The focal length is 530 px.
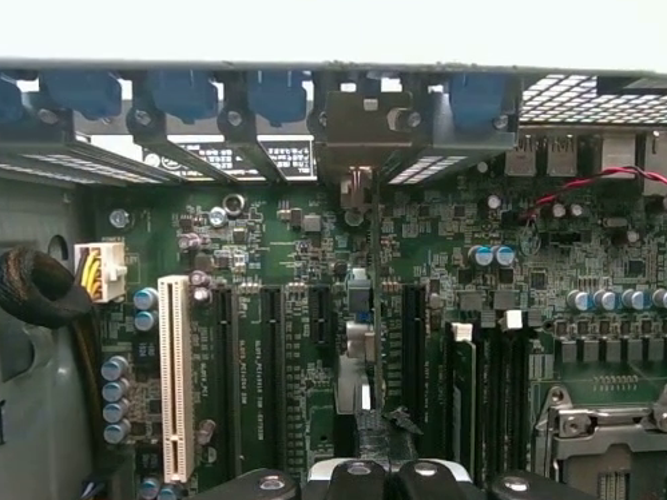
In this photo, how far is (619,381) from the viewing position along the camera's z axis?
0.234 m

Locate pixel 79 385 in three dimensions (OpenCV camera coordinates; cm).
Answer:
(-10.7, 5.7, 22.4)

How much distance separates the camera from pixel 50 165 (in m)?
0.156

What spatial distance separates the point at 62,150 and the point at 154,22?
62 mm

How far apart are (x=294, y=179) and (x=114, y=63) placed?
14.3 cm

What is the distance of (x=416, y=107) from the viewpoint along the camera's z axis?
0.394ft

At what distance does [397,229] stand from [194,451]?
131 mm

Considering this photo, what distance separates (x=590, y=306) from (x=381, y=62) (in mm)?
194

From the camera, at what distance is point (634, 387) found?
0.234 metres

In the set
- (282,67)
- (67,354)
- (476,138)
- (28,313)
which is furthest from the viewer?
(67,354)

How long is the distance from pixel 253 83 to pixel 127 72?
0.027m

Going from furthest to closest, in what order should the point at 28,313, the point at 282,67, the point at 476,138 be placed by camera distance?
the point at 28,313 → the point at 476,138 → the point at 282,67

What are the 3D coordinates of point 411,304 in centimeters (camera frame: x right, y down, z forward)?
(3.4, 2.4, 22.8)

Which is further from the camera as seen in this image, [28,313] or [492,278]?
[492,278]

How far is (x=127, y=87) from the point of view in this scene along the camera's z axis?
4.53 inches

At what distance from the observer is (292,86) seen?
10.9 cm

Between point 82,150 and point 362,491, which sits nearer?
point 362,491

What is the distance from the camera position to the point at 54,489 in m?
0.203

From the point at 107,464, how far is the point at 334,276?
0.124m

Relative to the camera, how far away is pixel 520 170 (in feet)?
0.709

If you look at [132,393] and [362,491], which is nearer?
[362,491]

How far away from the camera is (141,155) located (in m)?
0.160

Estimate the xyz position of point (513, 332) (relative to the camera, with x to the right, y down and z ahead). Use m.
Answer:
(0.079, 0.036, 0.227)
